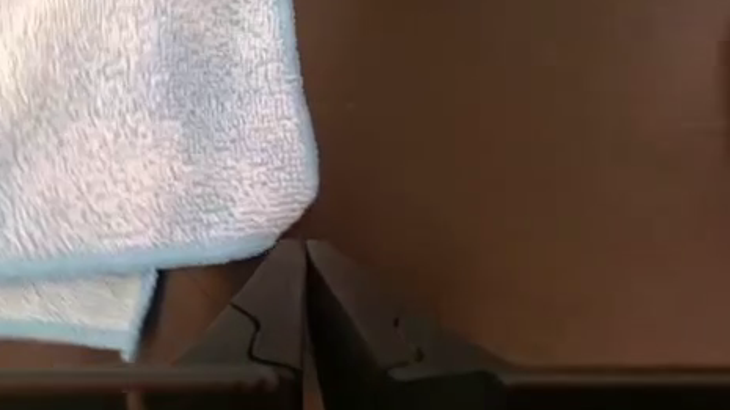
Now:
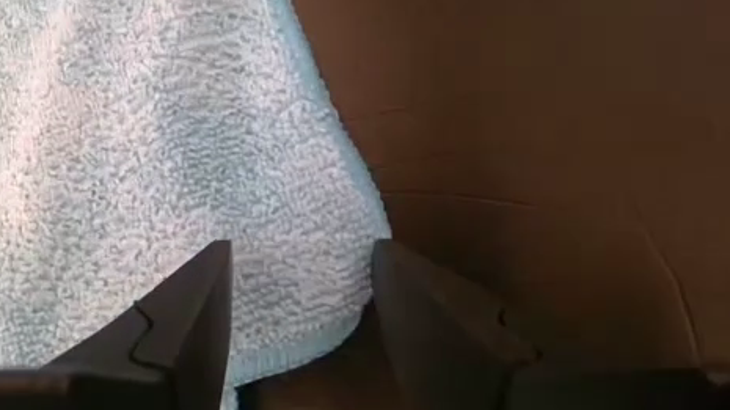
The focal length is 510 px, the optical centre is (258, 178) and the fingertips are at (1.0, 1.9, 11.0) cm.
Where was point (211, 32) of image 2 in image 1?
out of view
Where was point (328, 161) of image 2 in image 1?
[285, 114]
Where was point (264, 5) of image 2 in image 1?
out of view
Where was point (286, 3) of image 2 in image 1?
out of view
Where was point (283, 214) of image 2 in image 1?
[238, 145]
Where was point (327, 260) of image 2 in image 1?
[262, 189]
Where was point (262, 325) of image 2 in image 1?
[198, 225]
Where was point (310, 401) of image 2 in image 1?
[201, 288]
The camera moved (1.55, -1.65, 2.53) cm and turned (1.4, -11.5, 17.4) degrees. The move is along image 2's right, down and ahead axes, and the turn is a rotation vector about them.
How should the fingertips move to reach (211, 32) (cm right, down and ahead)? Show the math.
Match in image 1: out of view, so can't triangulate
Estimated depth ≈ 13.6 cm
Right of the camera = (x - centre x) × depth / focal length = (211 - 258) × 13.6 / 510 = -1.3 cm
Down from the camera = (y - centre y) × depth / focal length = (32 - 178) × 13.6 / 510 = -3.9 cm
From the fingertips = (right, down, depth) - fingertips = (-1.3, -3.9, 13.6) - (1.0, 1.9, 11.0) = (-2.3, -5.8, 2.6) cm
Between the fingers? no
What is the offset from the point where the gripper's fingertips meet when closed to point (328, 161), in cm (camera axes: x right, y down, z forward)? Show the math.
Match in image 1: (285, 114)
Lens distortion: small
Without the rotation = (285, 114) rotated by (-1.4, 11.5, -17.4) degrees = (369, 104)
Parallax in y = 104 - 161 = -57 px
Pixels from centre = 104 - 178 = -74 px
Depth = (focal length × move down - pixels from centre × move ahead) / parallax = (510 × (-1.65) - (-74) × 2.53) / (-57) = (-841.5 - (-187.22)) / (-57) = -654.28 / (-57) = 11.5 cm
Right of the camera = (x - centre x) × depth / focal length = (328 - 258) × 11.5 / 510 = 1.6 cm
Down from the camera = (y - centre y) × depth / focal length = (161 - 178) × 11.5 / 510 = -0.4 cm
From the fingertips = (right, down, depth) - fingertips = (1.6, -0.4, 11.5) - (1.0, 1.9, 11.0) = (0.6, -2.3, 0.5) cm
Between the fingers? no
